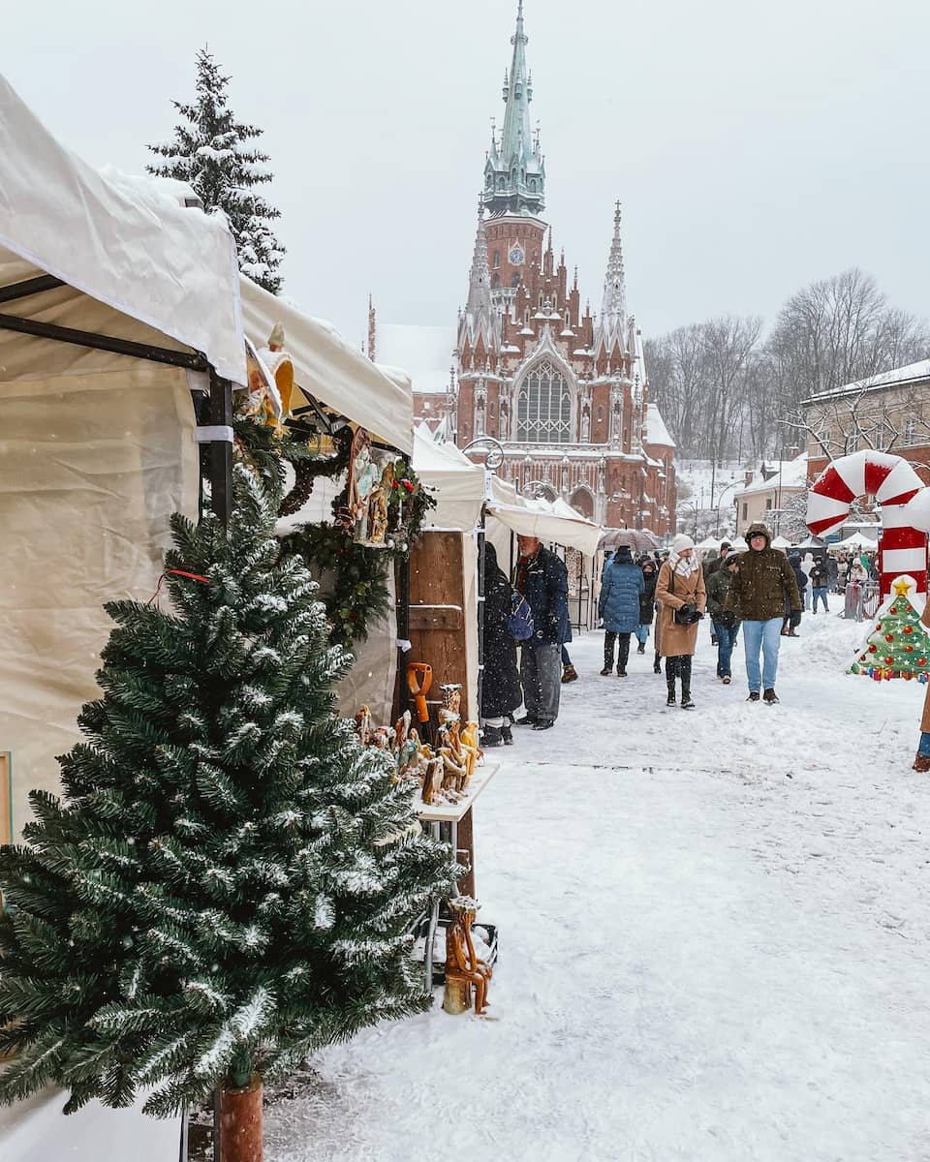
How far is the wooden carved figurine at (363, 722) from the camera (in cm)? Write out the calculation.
Endpoints: (362, 705), (365, 744)
True span: about 17.0 cm
Span in the image = sqrt((365 - 362)^2 + (744 - 705)^2) = 39 px
Focal length: about 840 px
Depth = focal length * true span / span in the image = 840 * 17.0 / 39 = 366.2 cm
